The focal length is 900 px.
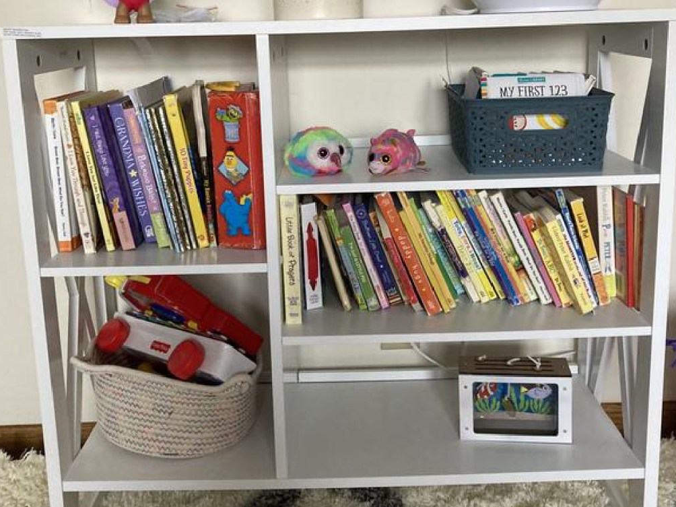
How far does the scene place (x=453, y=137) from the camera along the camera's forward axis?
61.5 inches

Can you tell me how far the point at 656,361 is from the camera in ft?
4.53

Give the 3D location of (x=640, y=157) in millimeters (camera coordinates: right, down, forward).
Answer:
(472, -149, 1401)

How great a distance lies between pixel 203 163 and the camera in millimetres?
1400

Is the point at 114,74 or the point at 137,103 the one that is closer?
the point at 137,103

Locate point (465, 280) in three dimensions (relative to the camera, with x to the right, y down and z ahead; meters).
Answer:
(0.21, 0.05, 1.50)

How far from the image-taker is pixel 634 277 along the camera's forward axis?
4.69ft

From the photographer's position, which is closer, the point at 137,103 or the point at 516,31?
the point at 137,103

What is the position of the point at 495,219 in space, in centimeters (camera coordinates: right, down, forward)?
(25, -5, 146)

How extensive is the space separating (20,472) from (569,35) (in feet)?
4.31

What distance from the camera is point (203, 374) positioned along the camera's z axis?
153cm

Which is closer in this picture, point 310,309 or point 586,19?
point 586,19

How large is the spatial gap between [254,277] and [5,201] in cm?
49

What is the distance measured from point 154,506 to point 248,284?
45cm

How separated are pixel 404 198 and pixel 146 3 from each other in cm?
50

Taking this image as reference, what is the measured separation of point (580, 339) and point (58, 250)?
0.99m

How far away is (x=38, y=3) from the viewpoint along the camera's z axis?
1600 mm

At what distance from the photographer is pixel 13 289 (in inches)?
69.0

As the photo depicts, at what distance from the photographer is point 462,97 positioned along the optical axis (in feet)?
4.76

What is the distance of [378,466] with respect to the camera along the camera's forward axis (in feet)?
4.77

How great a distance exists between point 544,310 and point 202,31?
696 millimetres
